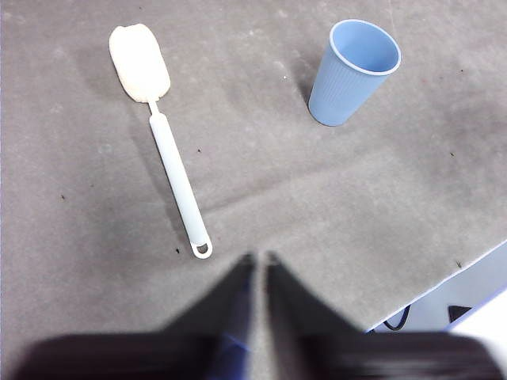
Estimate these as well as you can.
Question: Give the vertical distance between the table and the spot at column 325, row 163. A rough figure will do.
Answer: around 0 inches

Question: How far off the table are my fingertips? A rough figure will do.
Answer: around 9 inches

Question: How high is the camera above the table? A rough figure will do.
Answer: around 14 inches

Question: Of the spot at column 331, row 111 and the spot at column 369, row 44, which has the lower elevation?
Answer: the spot at column 331, row 111

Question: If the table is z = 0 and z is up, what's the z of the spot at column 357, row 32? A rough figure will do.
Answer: around 4 inches

